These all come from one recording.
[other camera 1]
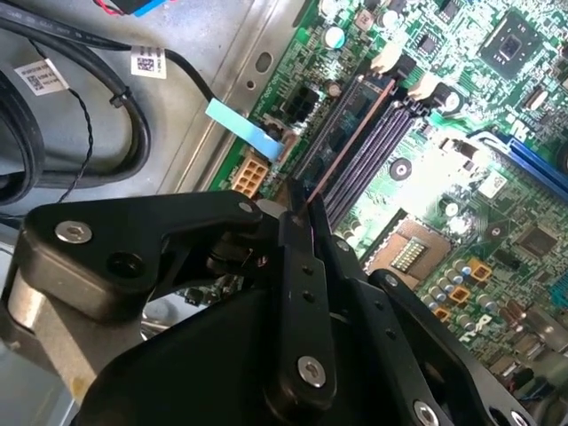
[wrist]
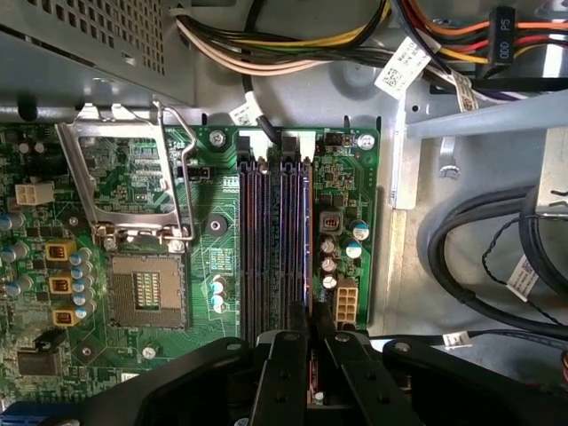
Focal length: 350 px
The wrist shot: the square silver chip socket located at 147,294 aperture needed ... 0.041 metres
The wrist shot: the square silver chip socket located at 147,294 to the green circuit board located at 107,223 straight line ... 0.043 metres
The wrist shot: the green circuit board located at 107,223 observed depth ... 0.178 metres
